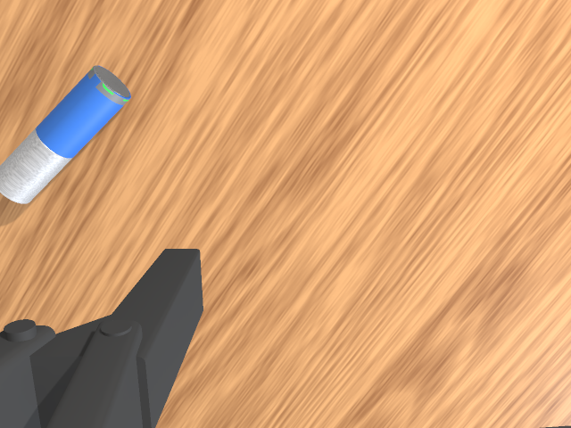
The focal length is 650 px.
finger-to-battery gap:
173mm
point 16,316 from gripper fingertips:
229mm
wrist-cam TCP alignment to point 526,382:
Right: 83mm, then down: 121mm
